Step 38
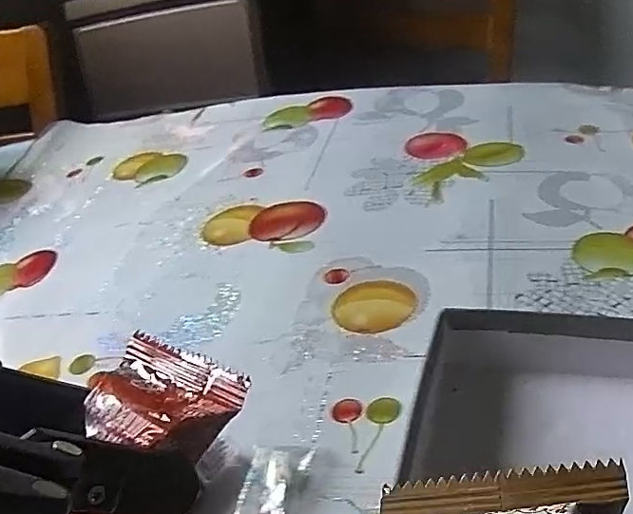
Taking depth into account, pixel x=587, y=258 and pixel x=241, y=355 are 239 mm apart.
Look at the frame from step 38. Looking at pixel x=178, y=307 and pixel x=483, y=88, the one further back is pixel x=483, y=88.
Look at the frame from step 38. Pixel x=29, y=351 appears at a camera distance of 495 mm.
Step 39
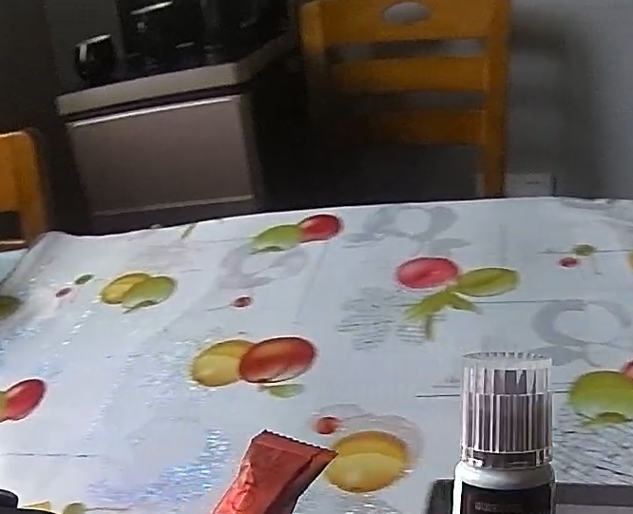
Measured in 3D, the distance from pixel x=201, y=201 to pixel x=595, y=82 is 863 mm.
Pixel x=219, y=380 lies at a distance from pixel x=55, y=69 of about 1442 mm.
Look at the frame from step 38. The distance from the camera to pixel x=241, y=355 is 440 mm.
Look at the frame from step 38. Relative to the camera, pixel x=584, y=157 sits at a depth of 581 mm.
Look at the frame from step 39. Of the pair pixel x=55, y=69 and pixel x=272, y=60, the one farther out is pixel x=55, y=69.
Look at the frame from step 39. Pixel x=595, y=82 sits 1435 mm from the camera.
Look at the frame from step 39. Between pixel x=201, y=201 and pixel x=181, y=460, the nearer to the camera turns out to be pixel x=181, y=460.
